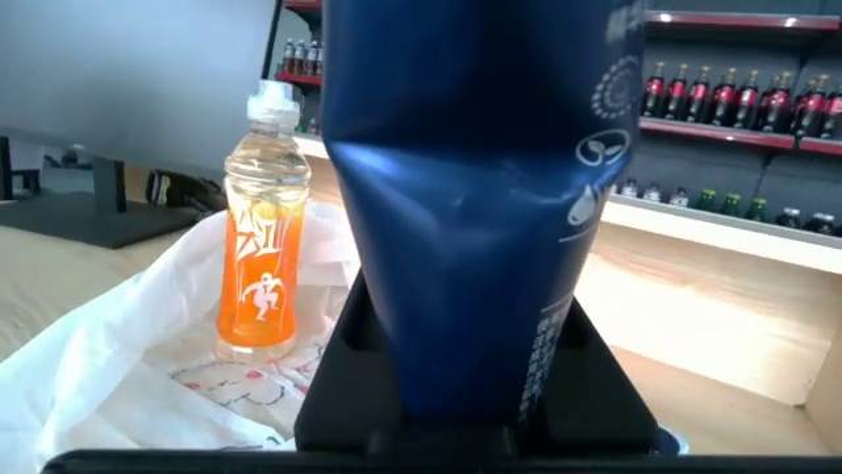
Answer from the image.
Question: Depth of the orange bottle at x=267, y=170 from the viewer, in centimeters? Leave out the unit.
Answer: 33.6

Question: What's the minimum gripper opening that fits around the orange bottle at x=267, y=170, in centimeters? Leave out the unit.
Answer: 5.7

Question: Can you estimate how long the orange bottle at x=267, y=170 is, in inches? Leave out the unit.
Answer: 9.1

